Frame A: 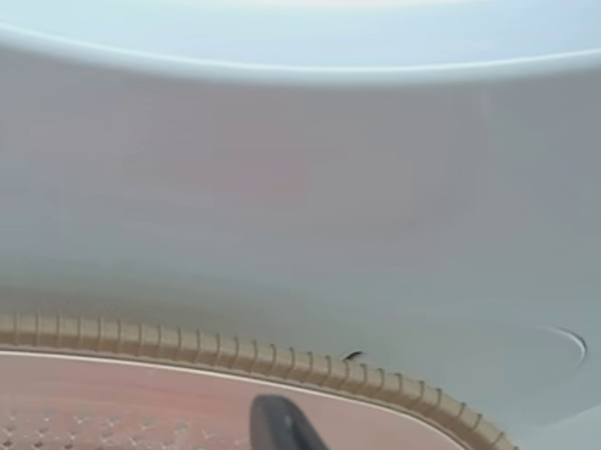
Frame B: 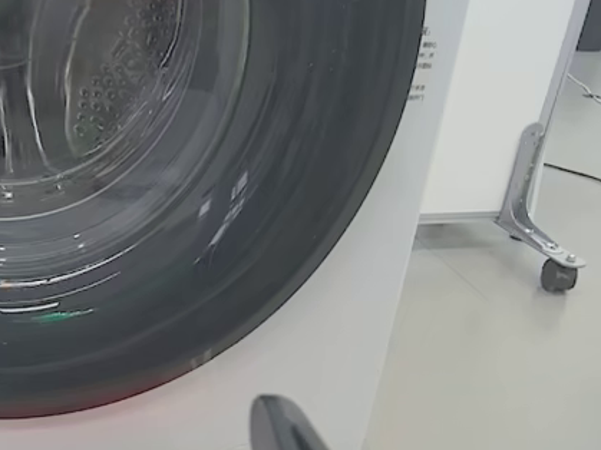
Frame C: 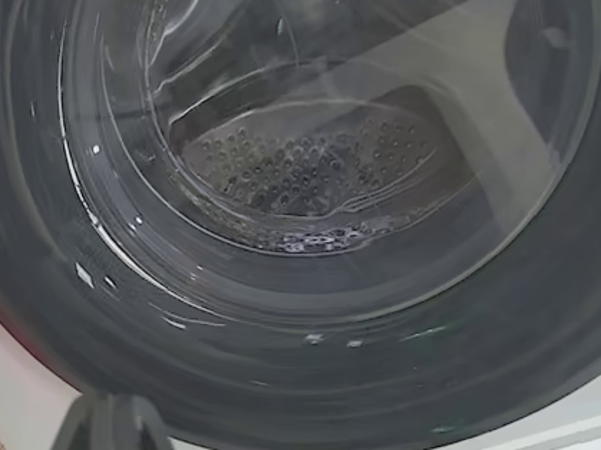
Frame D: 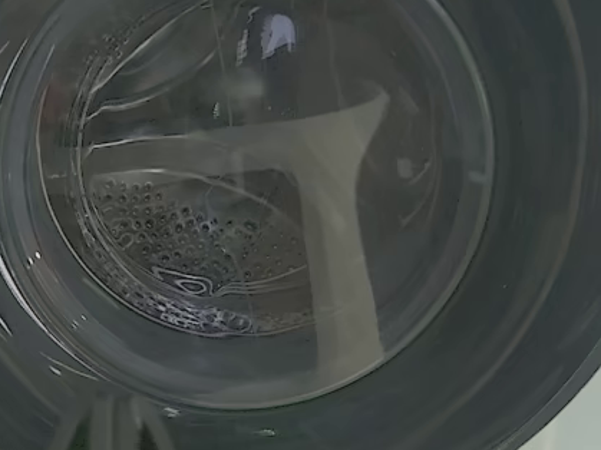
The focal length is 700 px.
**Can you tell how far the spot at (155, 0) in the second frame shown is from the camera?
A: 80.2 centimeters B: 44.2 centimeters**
B: 44.2 centimeters

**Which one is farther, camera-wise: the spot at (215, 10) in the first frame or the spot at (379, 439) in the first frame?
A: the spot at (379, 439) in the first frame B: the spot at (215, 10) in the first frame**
A: the spot at (379, 439) in the first frame

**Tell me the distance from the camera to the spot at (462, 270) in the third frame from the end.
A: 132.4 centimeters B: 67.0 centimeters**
A: 132.4 centimeters

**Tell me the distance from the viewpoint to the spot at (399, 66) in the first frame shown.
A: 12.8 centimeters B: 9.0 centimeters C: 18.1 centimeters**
C: 18.1 centimeters

